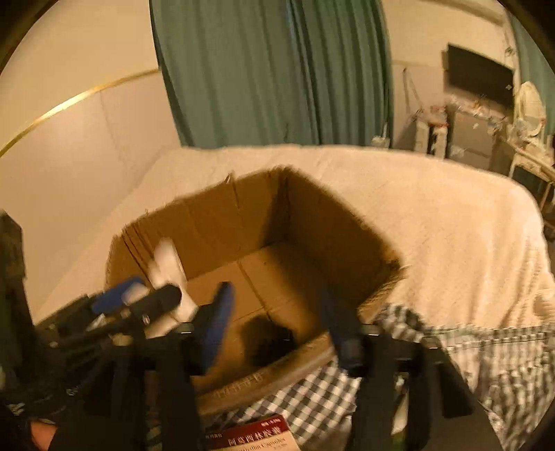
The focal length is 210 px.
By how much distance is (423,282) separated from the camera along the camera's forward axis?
0.263m

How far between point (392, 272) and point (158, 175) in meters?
0.811

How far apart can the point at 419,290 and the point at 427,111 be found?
183.9cm

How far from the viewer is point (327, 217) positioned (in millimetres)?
252

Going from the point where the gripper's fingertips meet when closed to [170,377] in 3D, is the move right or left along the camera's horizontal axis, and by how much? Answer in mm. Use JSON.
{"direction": "left", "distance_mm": 38}

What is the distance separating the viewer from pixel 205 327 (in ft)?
0.286

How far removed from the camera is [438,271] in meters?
0.262

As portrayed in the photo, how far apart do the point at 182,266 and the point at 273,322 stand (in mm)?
163

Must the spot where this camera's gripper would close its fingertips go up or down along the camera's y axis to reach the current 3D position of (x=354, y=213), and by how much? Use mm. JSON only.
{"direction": "up", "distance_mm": 56}

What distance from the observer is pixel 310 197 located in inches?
10.74

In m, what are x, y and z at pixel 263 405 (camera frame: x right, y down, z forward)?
(-0.016, 0.204, 0.193)

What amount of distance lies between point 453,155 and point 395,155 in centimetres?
136.0

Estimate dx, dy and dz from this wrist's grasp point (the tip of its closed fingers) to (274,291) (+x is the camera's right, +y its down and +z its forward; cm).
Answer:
(-0.6, 5.1, 18.1)

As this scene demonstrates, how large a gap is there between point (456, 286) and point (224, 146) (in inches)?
51.98

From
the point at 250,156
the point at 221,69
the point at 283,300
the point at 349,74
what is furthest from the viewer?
the point at 349,74

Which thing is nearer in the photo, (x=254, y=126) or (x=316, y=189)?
(x=316, y=189)

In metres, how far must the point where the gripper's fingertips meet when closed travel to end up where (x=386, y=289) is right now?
0.089

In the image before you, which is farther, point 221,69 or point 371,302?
point 221,69

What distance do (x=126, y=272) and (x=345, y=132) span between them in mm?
2317

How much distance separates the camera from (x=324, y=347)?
0.126 meters

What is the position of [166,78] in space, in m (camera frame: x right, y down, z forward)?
(-0.540, -0.750, 0.730)

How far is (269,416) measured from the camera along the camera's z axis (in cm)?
18.4

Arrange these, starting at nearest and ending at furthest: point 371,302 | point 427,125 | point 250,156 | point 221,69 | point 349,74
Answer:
point 371,302
point 250,156
point 221,69
point 427,125
point 349,74

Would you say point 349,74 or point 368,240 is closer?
point 368,240

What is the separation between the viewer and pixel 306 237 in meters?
0.321

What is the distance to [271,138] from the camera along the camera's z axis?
1615 mm

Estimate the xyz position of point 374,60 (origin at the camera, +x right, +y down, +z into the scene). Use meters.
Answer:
(0.895, -1.601, 1.345)
